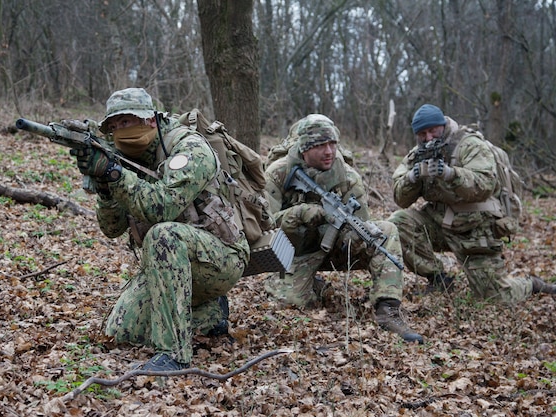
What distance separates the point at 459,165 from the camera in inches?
260

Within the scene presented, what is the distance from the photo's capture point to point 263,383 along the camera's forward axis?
3.87 m

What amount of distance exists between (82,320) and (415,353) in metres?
2.42

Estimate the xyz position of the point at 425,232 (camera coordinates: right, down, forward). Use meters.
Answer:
(1.52, 0.25, 6.65)

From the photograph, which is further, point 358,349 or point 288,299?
point 288,299

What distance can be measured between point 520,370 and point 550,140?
73.8 ft

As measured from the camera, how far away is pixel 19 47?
55.6 ft

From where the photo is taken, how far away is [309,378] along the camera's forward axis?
4.01 m

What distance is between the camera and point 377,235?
5.51 metres

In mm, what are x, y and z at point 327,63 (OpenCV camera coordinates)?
(1636, -4794, 21362)

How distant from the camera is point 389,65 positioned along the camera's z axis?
15.5 m

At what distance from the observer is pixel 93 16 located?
18.3m

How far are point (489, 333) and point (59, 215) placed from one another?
4794 millimetres

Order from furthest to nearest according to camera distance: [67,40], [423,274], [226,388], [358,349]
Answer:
[67,40]
[423,274]
[358,349]
[226,388]

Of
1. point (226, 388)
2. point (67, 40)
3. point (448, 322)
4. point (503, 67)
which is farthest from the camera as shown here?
point (67, 40)

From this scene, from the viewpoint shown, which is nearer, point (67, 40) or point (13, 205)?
point (13, 205)

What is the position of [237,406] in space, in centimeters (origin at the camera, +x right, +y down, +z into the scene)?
(-22, 106, 346)

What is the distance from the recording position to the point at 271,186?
6.03 metres

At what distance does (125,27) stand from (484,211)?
45.2ft

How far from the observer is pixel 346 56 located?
20660mm

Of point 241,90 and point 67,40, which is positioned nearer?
point 241,90

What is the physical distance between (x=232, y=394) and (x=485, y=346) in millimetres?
2485

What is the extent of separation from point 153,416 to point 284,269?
1863 mm
